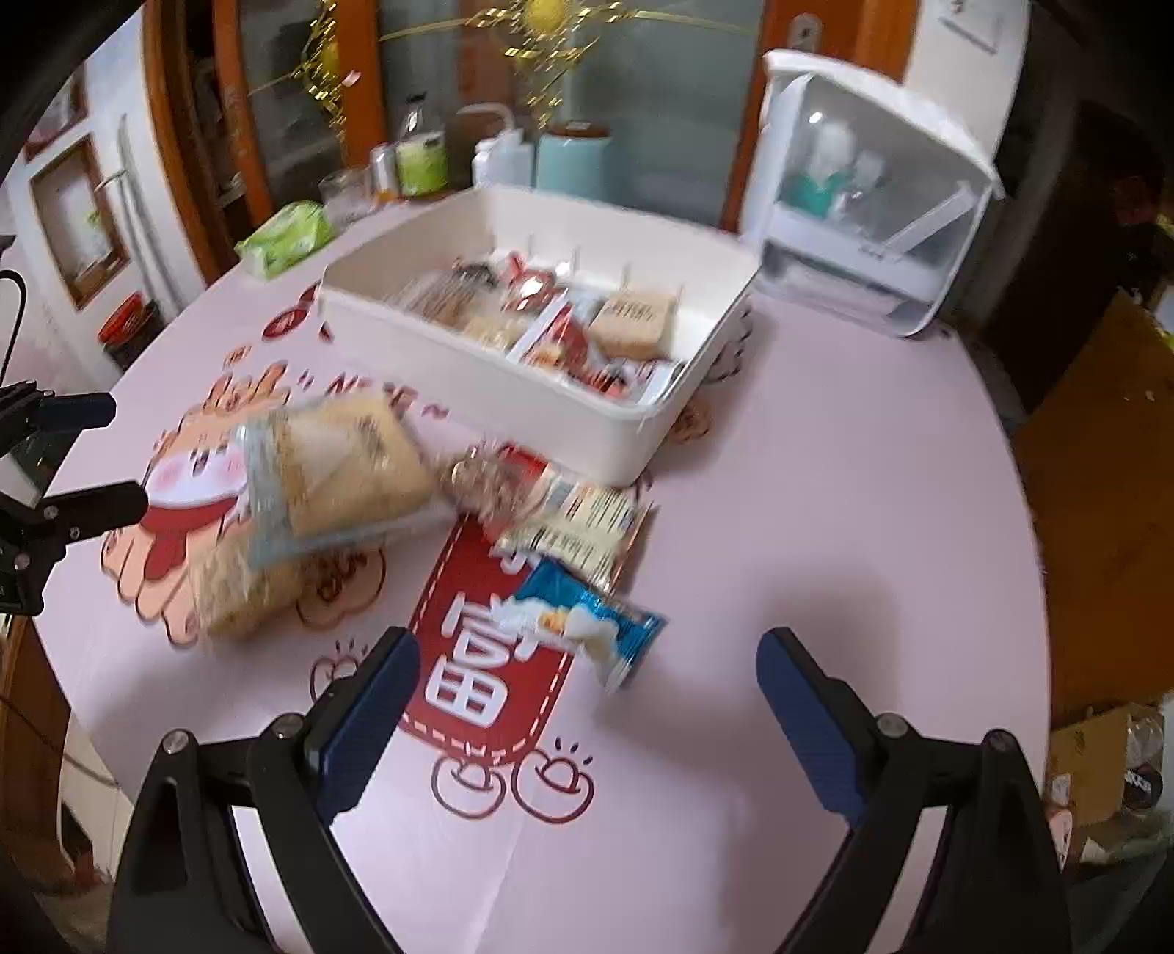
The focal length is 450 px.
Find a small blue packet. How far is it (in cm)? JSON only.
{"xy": [556, 610], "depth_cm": 22.0}
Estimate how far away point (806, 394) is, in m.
0.353
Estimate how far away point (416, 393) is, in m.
0.321
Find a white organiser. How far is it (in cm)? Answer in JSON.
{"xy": [605, 439], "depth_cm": 23.6}
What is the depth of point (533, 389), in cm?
23.2
